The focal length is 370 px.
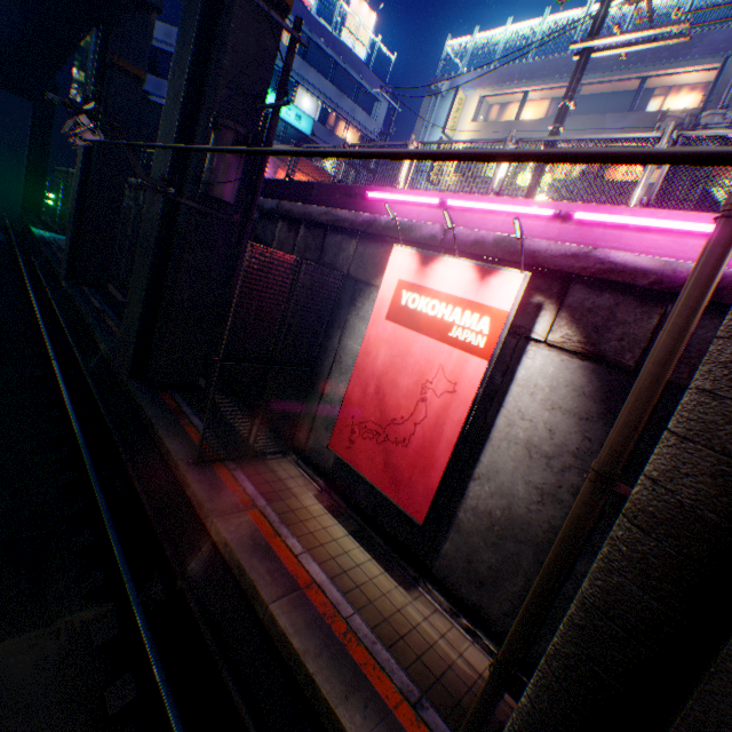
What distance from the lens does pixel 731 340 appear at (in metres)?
2.68

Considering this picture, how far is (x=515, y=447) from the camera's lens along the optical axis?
231 inches

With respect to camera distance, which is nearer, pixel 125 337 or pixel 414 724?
pixel 414 724

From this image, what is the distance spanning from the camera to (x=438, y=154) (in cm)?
137

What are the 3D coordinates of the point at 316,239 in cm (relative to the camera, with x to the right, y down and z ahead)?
(-131, -332, 962)

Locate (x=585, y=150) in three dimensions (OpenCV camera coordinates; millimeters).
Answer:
(620, -610, 1036)

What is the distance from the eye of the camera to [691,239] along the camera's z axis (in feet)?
15.8

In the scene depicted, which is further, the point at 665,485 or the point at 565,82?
the point at 565,82

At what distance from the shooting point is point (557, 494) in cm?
543

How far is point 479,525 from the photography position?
20.2ft

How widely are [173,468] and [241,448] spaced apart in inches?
62.9

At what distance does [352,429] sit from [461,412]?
8.03 ft

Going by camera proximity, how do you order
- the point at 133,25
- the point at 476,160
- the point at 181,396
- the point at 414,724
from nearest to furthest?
the point at 476,160 → the point at 414,724 → the point at 181,396 → the point at 133,25

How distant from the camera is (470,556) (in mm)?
6242

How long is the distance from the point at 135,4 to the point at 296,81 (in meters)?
12.7

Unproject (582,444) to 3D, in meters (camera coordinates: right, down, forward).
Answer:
(3.11, 1.12, 5.25)

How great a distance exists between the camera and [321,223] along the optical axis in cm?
927

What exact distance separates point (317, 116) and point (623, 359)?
33.3 metres

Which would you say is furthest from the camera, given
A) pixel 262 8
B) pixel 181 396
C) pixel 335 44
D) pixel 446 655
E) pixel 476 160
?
pixel 335 44

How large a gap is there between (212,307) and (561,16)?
23401 millimetres

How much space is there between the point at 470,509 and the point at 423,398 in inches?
81.6

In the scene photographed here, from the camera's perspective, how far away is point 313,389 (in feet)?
30.7

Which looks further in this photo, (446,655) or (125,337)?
(125,337)
